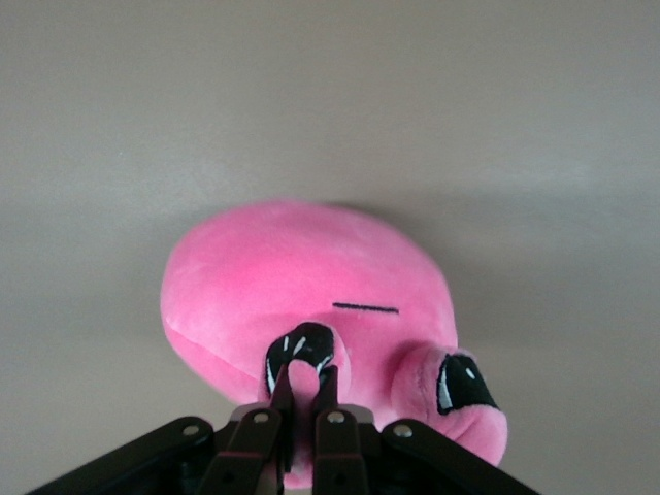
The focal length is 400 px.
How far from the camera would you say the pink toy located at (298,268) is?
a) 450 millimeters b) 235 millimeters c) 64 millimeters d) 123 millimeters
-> b
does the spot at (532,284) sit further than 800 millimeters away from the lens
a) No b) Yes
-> a
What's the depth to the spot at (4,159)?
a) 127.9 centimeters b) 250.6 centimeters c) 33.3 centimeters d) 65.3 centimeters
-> c
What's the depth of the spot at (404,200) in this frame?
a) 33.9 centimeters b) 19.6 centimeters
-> a
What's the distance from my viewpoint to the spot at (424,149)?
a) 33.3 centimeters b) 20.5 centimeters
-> a
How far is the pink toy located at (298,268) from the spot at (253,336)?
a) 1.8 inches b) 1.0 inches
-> a
